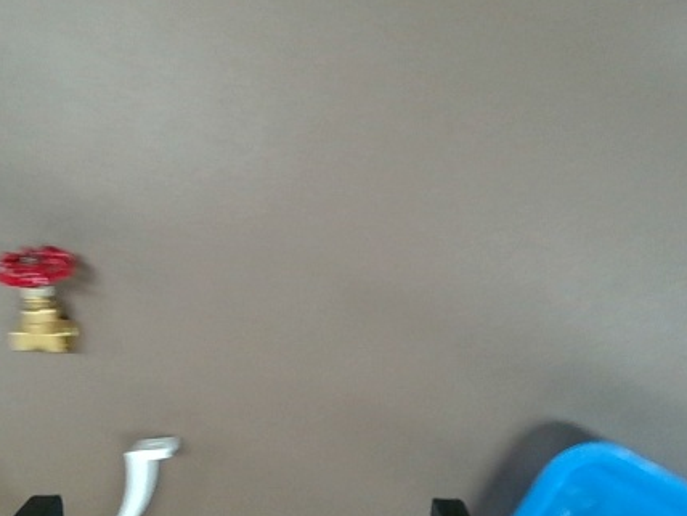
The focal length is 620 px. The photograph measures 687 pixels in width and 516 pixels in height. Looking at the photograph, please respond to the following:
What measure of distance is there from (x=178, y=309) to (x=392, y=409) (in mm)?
169

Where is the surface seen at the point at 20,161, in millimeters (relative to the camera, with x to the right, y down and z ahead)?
(-230, -69, 427)

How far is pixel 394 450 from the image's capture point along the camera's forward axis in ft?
1.465

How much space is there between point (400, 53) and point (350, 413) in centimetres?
25.0

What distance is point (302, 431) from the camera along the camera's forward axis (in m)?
0.444

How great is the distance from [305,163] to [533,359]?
20.9 centimetres

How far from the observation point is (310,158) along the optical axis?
431 mm

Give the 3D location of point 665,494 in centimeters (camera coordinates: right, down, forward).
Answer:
(21.8, 16.1, 43.3)

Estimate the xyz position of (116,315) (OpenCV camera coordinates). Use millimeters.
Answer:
(-165, 42, 436)

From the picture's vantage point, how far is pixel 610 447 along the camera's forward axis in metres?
0.419

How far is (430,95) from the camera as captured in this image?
1.409 ft

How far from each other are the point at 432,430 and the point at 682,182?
23.6 cm

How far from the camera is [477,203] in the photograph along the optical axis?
1.427 feet

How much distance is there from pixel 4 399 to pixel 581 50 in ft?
1.559

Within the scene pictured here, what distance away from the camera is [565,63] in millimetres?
429

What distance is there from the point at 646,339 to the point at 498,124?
0.589 feet

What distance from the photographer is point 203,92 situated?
16.78 inches

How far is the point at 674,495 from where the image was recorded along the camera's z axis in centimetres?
42.7
